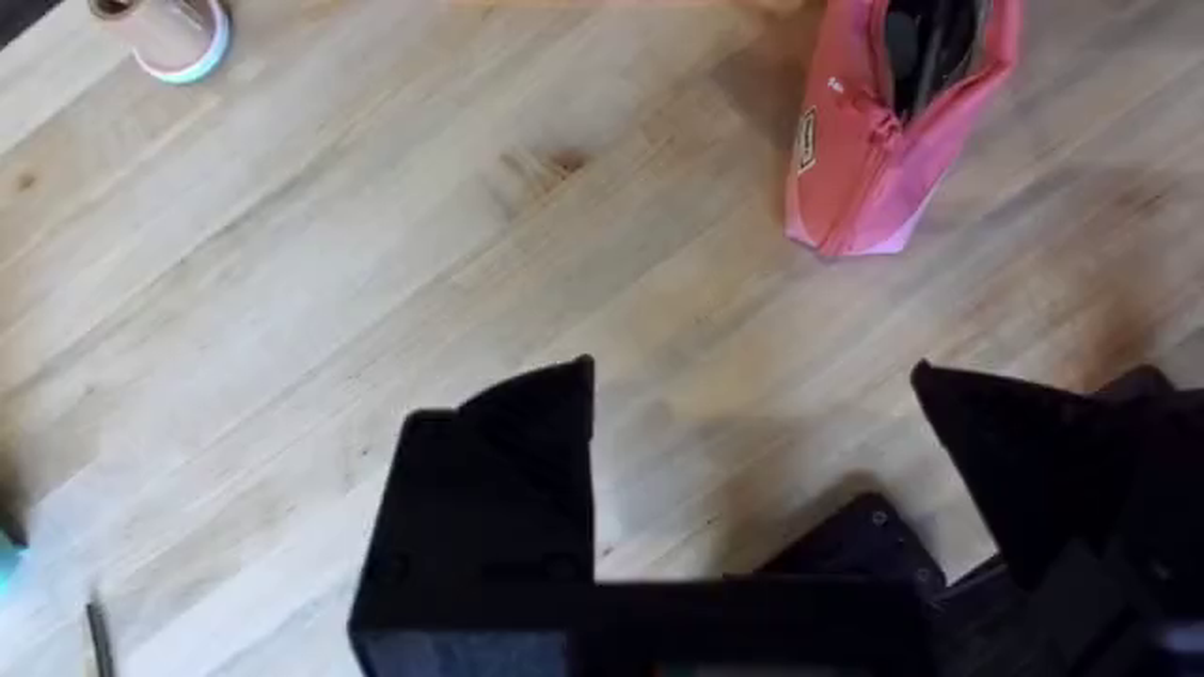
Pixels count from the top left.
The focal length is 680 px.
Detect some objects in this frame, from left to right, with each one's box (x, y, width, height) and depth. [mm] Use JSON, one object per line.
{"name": "pink pencil case", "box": [786, 0, 236, 256], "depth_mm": 433}
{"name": "black pen", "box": [911, 0, 41, 120], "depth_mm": 421}

